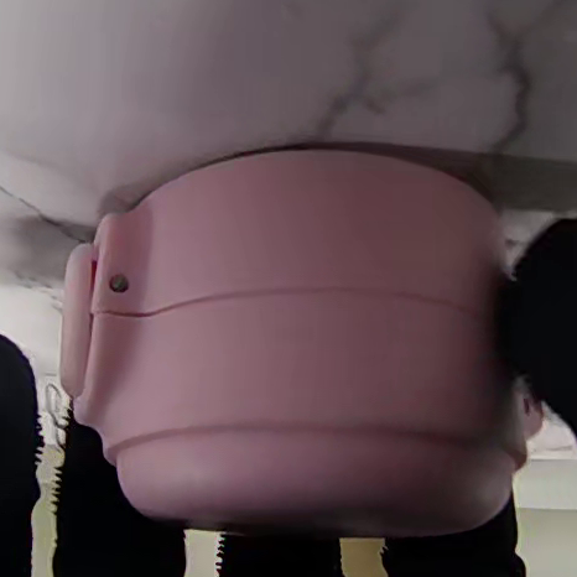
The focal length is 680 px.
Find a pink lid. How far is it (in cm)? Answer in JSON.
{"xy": [292, 328], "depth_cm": 7.7}
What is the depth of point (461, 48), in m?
0.073
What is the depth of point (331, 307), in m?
0.078
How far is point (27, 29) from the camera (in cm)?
7.0
